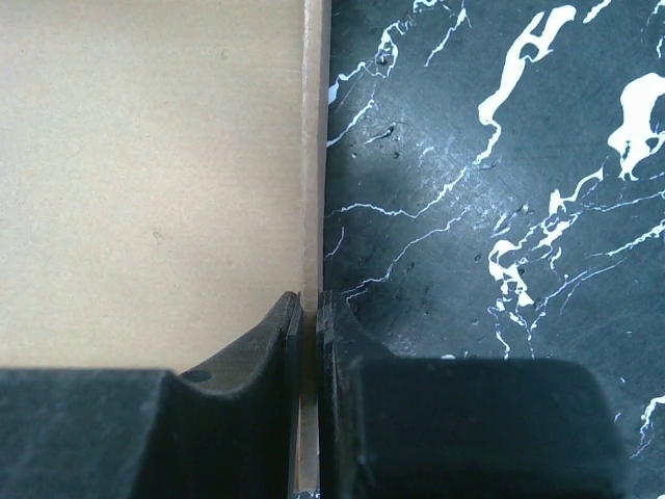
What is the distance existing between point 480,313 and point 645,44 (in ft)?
0.401

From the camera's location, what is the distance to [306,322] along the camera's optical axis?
5.44 inches

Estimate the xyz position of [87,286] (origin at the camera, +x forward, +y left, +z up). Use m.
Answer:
(0.192, 0.116, -0.016)

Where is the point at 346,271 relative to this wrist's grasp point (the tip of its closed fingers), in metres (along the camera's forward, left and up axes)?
(0.036, -0.014, 0.008)

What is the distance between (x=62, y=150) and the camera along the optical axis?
18.0cm

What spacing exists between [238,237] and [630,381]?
184 mm

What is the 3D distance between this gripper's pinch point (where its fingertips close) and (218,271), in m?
0.058

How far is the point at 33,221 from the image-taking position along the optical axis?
0.617ft

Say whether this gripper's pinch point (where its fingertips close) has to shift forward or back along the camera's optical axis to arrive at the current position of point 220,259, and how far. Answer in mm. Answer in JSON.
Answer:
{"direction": "forward", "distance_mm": 35}

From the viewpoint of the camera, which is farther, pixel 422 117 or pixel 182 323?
pixel 182 323

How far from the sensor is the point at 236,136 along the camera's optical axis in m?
0.173

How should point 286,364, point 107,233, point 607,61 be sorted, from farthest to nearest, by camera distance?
point 107,233 → point 607,61 → point 286,364

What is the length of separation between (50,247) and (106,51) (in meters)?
0.093

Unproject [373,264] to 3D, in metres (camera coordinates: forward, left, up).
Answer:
(0.183, -0.018, -0.005)

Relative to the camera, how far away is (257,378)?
69mm

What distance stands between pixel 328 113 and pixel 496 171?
7.4cm

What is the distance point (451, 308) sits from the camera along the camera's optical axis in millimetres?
182

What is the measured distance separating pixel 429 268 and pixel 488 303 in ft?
0.099

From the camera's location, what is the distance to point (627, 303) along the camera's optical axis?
0.172 meters

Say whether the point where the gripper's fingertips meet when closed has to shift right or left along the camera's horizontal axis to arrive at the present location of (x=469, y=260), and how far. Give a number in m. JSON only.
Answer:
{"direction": "right", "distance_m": 0.067}

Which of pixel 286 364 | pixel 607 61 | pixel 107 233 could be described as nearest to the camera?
pixel 286 364

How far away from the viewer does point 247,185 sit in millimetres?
177

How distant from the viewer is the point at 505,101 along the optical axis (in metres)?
0.164

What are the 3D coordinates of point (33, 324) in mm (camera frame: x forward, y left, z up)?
(199, 147, -35)

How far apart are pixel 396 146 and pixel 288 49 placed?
0.193ft

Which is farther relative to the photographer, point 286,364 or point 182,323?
point 182,323
